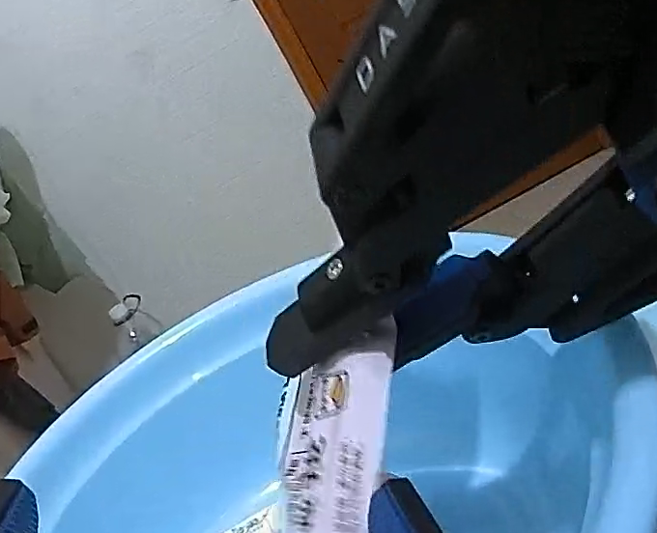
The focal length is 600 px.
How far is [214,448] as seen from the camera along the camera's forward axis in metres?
0.286

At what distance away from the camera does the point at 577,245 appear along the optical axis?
5.76 inches

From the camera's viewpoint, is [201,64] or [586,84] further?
[201,64]

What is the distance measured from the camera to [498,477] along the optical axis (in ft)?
0.788

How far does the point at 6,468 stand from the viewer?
1054 millimetres

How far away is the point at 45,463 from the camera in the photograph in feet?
0.796

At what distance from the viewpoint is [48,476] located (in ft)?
0.787

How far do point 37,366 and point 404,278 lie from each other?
1.543 meters

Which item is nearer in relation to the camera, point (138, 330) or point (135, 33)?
point (135, 33)

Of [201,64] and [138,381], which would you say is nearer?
[138,381]

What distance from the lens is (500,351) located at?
0.231 m

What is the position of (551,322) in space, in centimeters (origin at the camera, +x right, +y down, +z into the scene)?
(6.6, 1.5, 16.7)

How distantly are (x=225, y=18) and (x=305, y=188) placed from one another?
514mm

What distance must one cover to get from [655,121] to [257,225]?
158.1 cm

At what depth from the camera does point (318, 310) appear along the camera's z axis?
0.151 m

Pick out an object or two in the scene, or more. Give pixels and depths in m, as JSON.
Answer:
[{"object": "packet", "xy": [332, 530], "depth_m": 0.129}]

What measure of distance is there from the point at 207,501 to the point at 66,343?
149.6cm

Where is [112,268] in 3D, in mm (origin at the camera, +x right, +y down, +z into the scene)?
(-595, 1, 1573)
